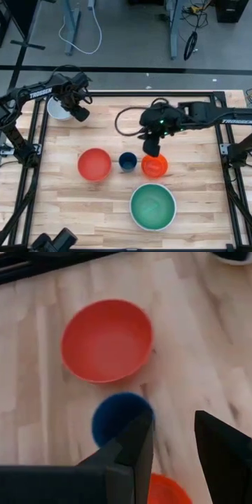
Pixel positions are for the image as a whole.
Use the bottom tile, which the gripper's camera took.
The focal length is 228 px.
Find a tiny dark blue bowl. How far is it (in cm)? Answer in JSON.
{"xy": [120, 416], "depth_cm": 31.9}
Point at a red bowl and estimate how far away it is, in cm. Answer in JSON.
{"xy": [108, 340], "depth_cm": 41.7}
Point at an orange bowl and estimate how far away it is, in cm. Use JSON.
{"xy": [165, 493], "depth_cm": 32.9}
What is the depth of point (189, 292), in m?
0.46
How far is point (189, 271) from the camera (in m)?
0.48
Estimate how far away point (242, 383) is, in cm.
37.8
